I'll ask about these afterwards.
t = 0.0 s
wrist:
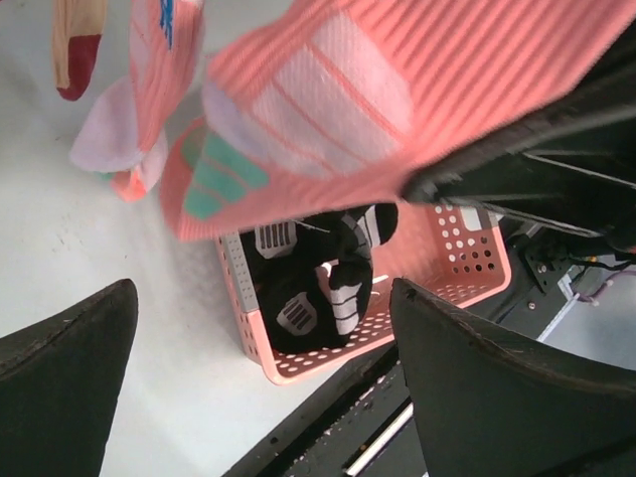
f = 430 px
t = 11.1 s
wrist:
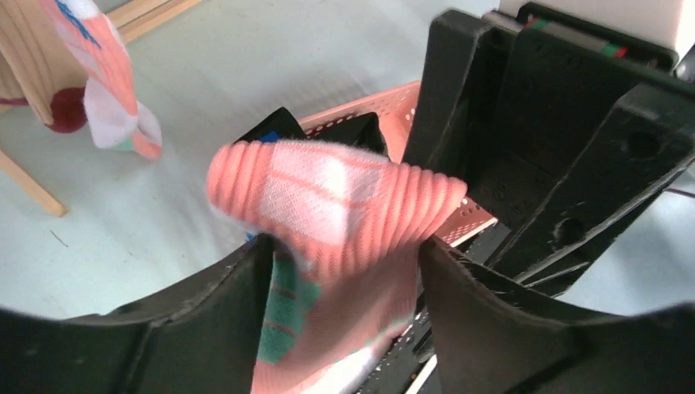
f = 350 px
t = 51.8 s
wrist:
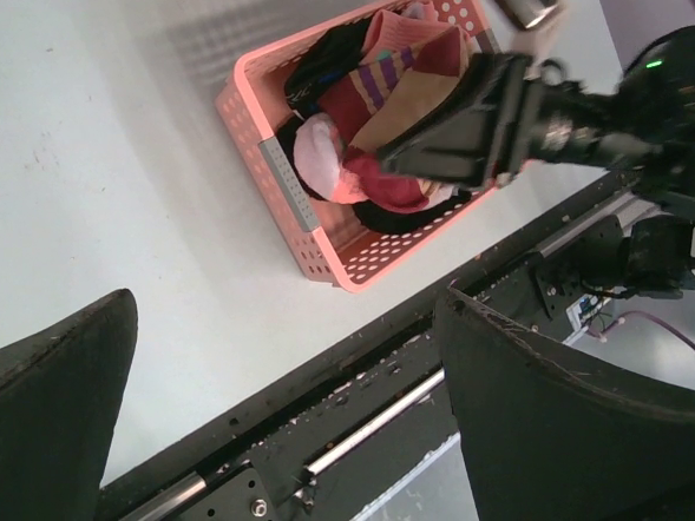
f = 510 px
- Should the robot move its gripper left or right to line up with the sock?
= right
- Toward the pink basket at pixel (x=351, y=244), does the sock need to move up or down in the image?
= down
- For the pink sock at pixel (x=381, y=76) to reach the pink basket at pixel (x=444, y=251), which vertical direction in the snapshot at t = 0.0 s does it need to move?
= down
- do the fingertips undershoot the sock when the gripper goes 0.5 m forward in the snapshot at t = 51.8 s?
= no
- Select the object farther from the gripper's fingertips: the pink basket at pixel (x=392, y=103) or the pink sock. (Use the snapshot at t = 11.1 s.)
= pink basket
